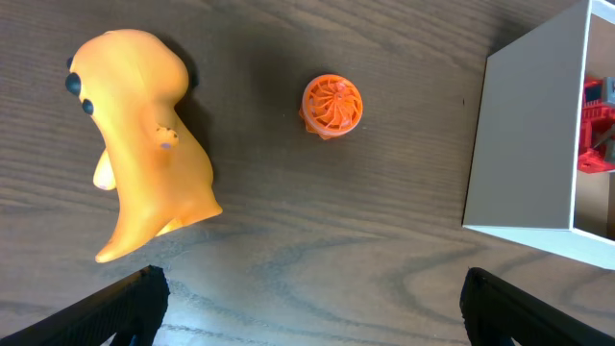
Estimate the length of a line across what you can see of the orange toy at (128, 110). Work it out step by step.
True size ≈ 12.9 cm
Endpoints: (110, 32), (158, 234)
Size in the image = √((158 − 110)² + (234 − 32)²) = 208 px
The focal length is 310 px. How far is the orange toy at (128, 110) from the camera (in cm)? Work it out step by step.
Depth = focal length × true size / size in the image = 310 × 12.9 / 208 = 19.2 cm
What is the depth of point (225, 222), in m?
0.248
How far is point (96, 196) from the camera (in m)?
0.228
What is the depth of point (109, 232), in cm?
22.7
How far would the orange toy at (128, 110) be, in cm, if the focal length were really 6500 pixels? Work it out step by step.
Depth = focal length × true size / size in the image = 6500 × 12.9 / 208 = 403.1 cm
